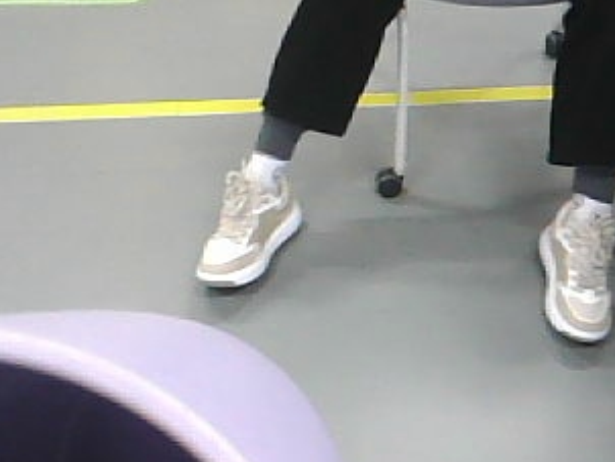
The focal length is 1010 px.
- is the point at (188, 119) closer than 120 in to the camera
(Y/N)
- Y
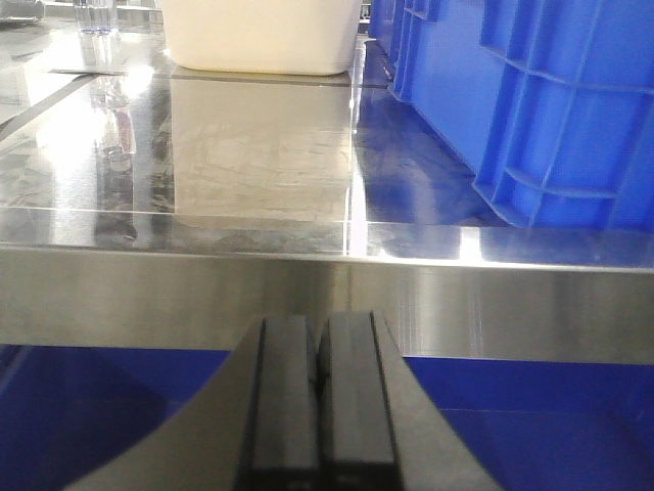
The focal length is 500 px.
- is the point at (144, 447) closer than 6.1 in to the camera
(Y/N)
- Y
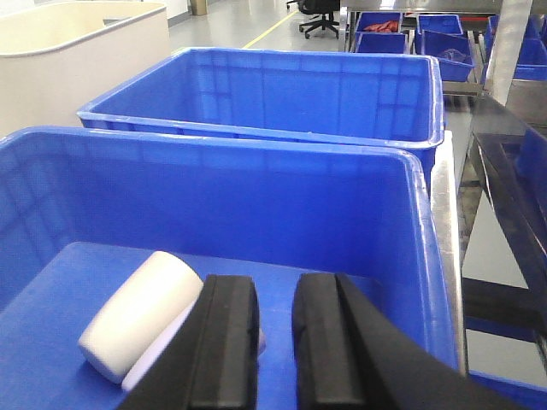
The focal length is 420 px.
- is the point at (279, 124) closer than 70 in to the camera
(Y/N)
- Y
